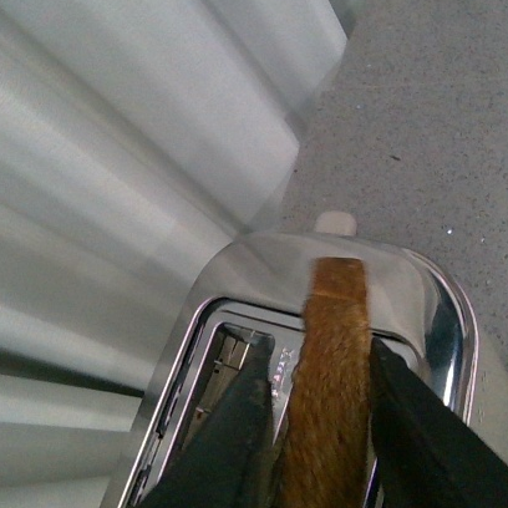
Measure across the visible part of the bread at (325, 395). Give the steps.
Physical span ≈ 1.4 cm
Edge pixels: (292, 392), (369, 401)
Span in pixels = √((369 - 292)² + (401 - 392)²) = 78 px
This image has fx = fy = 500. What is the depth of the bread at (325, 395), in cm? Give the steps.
Depth = focal length · physical span / span in pixels = 500 · 1.4 / 78 = 9.0 cm
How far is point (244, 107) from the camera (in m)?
0.441
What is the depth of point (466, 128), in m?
0.430
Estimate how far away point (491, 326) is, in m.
0.352
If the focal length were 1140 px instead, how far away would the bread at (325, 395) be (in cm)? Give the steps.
Depth = focal length · physical span / span in pixels = 1140 · 1.4 / 78 = 20.5 cm
